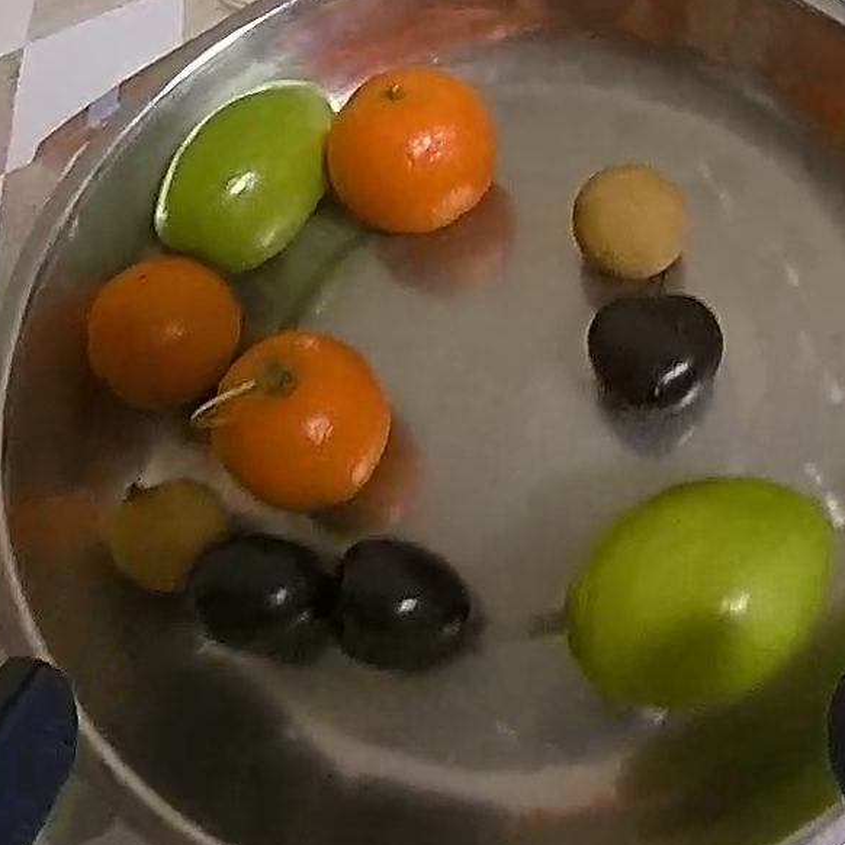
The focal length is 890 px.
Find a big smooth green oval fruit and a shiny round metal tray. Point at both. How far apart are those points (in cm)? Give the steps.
Big smooth green oval fruit: pixel (696, 596), depth ≈ 13.6 cm
Shiny round metal tray: pixel (478, 812), depth ≈ 15.9 cm
Offset in the image plane ≈ 5.8 cm
Depth offset = 15.9 - 13.6 = 2.3 cm
Straight-line distance = √(offset in the image plane² + depth offset²) = √(5.8² + 2.3²) = 6.2 cm
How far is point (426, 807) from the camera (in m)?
0.160
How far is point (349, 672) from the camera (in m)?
0.177
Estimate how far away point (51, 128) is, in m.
0.260
